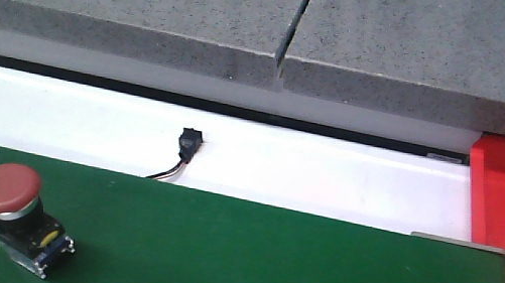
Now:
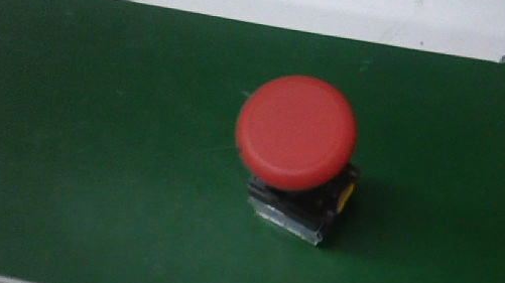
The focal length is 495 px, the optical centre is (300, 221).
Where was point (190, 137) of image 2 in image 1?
[215, 266]
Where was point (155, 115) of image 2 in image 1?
[193, 251]
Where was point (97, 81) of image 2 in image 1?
[156, 229]
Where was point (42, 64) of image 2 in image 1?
[121, 217]
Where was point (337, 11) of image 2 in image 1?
[309, 201]
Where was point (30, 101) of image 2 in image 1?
[110, 238]
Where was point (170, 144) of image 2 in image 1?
[202, 269]
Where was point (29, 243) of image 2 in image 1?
out of view
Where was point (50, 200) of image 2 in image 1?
out of view
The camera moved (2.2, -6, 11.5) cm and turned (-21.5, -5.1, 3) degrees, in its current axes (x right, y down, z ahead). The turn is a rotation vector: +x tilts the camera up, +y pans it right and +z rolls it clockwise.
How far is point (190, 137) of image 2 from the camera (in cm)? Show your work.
In image 1: (215, 266)
Lens distortion: small
With the camera's turn undone = (215, 266) rotated by (21.5, 5.1, -3) degrees = (256, 80)
Parallax in x = 256 - 190 = 66 px
Pixels from centre = 256 - 300 = -44 px
Depth = (focal length * move right - pixels from centre * move ahead) / parallax = (495 * 2.2 - (-44) * 11.5) / 66 = (1089 - (-506)) / 66 = 1595 / 66 = 24.2 cm
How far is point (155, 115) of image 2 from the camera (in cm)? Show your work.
In image 1: (193, 251)
Lens distortion: small
With the camera's turn undone = (193, 251) rotated by (21.5, 5.1, -3) degrees = (232, 66)
Parallax in x = 232 - 155 = 77 px
Pixels from centre = 232 - 300 = -68 px
Depth = (focal length * move right - pixels from centre * move ahead) / parallax = (495 * 2.2 - (-68) * 11.5) / 77 = (1089 - (-782)) / 77 = 1871 / 77 = 24.3 cm
